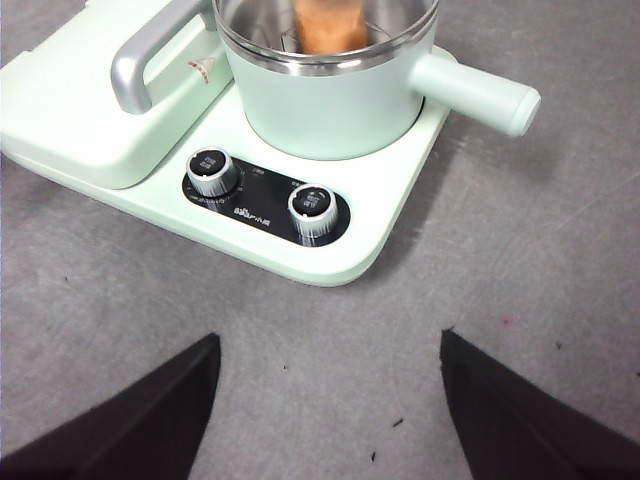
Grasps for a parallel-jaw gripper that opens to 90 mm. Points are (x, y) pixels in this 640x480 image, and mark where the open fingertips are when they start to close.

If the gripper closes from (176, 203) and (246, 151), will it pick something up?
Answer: No

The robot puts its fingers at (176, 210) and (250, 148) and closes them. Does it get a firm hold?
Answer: No

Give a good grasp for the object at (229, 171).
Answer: [[183, 151], [256, 198]]

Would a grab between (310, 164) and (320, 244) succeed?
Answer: No

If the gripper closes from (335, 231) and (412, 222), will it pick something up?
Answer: No

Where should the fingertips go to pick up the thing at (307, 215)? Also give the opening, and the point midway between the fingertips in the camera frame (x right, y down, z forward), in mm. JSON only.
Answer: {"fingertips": [[276, 219], [351, 209]], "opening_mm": 53, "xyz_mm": [-10, -17, 318]}

